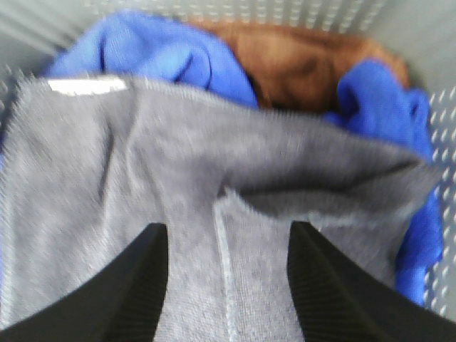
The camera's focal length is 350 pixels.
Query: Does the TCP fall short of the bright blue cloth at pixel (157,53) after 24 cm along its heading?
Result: no
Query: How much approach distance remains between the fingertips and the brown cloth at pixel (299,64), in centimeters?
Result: 12.5 cm
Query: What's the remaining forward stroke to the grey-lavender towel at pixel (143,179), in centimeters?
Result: 7.4 cm
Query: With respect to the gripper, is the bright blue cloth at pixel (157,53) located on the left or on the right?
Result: left
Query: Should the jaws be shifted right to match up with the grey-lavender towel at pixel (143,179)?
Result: no
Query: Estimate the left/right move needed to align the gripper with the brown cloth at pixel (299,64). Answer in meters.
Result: right 0.048 m
